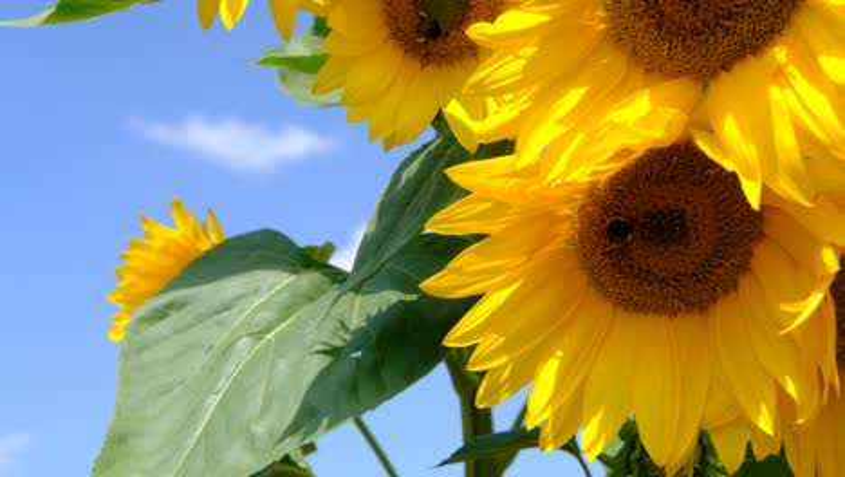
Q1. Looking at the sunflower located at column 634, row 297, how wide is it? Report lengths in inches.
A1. around 6.1 inches

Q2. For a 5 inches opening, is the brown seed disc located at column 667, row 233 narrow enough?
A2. yes

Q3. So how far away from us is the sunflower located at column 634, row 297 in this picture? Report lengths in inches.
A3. around 34.5 inches

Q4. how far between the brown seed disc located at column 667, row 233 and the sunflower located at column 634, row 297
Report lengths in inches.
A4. around 1.3 inches

